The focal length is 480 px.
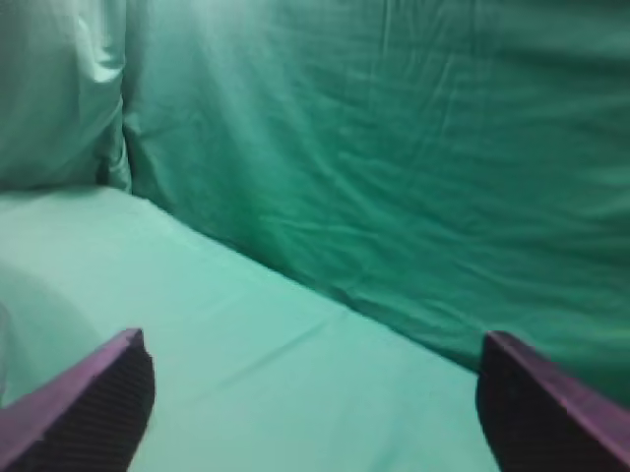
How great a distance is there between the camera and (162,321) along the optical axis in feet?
1.662

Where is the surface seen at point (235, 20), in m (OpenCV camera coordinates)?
(-0.109, -0.266, 0.650)

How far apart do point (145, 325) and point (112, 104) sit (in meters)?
0.450

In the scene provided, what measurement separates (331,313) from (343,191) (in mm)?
148

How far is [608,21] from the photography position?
1.304 feet

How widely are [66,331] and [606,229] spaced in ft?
1.652

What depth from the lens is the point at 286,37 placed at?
0.603 metres

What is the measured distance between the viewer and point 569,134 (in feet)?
1.412

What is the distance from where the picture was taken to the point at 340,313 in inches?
22.50

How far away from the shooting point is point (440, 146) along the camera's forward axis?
507mm

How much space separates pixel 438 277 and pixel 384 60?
0.246 meters

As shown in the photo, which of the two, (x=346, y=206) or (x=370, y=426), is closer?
(x=370, y=426)

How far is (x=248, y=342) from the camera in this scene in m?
0.492

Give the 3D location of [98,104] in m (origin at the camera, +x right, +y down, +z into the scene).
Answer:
(-0.347, -0.181, 0.773)

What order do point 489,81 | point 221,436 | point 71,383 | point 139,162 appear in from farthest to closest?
1. point 139,162
2. point 489,81
3. point 221,436
4. point 71,383

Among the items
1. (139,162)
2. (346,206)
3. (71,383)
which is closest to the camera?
(71,383)

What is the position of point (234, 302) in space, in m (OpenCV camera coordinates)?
(-0.096, 0.098, 0.562)

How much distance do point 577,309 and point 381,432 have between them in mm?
214

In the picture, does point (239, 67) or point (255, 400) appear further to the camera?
point (239, 67)

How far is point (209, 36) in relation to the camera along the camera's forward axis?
68.4cm

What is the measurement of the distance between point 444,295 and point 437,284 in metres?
0.014

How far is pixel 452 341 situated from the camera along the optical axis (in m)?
0.521

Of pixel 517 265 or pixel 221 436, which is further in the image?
pixel 517 265
